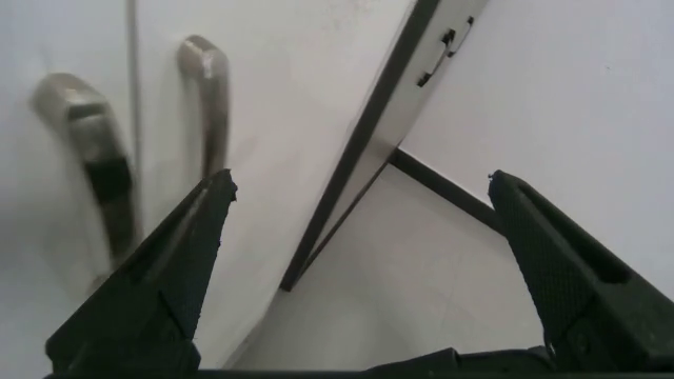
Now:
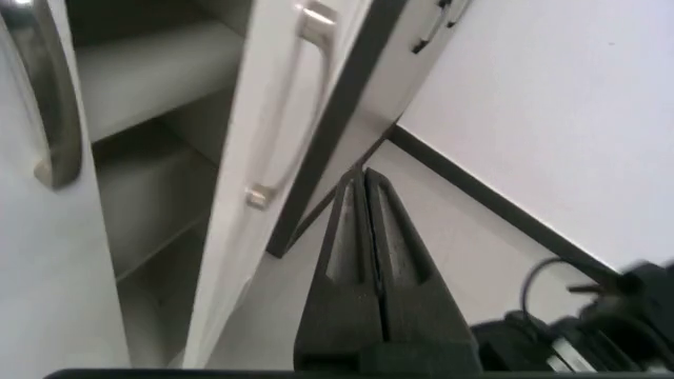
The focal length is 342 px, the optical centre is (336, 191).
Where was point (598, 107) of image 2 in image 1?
[598, 128]
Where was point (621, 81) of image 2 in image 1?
[620, 103]
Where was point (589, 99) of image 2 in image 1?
[589, 121]
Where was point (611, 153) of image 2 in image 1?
[613, 172]
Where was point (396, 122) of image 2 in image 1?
[398, 147]
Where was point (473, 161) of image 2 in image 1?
[476, 182]
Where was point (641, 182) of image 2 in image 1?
[645, 200]
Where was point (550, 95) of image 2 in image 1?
[550, 117]
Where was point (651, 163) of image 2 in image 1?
[653, 182]
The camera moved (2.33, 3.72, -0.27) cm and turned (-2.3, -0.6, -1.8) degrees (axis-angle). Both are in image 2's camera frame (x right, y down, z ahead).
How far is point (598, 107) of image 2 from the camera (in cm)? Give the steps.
Match in image 1: (598, 128)
Lens distortion: small
With the camera's turn undone = (598, 128) rotated by (2.3, 0.6, 1.8) degrees = (608, 122)
Disparity in y = 122 − 107 = 15 px
Pixels from centre = 122 − 191 = -69 px
Depth = (focal length × move down − pixels from centre × move ahead) / disparity = (342 × 3.72 − (-69) × (-0.27)) / 15 = (1272.24 − 18.63) / 15 = 1253.61 / 15 = 83.6 cm
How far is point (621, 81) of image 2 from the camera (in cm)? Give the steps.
Match in image 1: (620, 103)
Lens distortion: too large to triangulate
Estimated depth ≈ 78.4 cm
